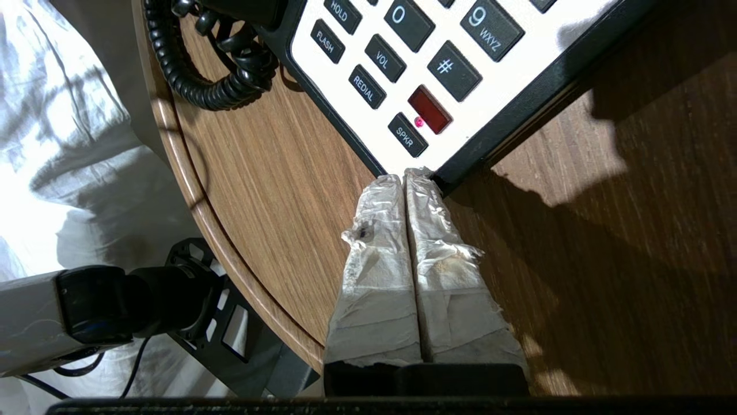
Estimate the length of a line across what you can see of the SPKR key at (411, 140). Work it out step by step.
Physical span ≈ 1.5 cm
Edge pixels: (394, 119), (421, 152)
Span in the image = √((421 - 394)² + (152 - 119)²) = 43 px
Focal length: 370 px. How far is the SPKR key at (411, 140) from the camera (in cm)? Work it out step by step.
Depth = focal length · physical span / span in the image = 370 · 1.5 / 43 = 12.9 cm
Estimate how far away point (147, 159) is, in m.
0.474
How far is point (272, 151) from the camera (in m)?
0.222
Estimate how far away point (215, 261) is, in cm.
53.2
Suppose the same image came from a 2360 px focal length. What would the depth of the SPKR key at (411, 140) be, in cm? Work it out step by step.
Depth = focal length · physical span / span in the image = 2360 · 1.5 / 43 = 82.3 cm
